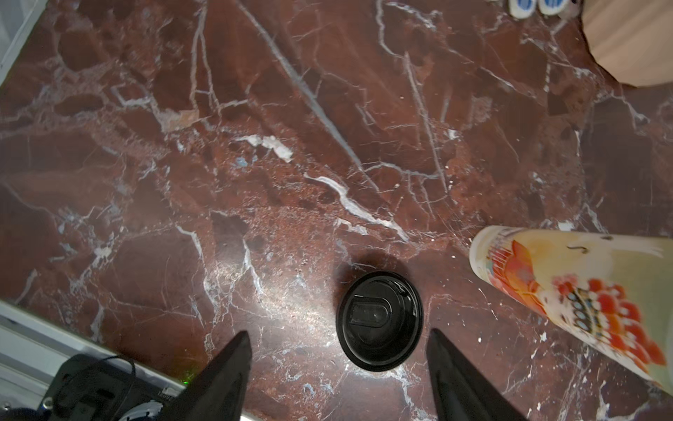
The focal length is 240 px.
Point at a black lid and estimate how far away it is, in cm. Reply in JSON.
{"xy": [379, 314], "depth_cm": 24.7}
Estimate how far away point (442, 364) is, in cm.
7.6
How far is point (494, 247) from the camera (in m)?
0.23
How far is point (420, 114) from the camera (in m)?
0.25
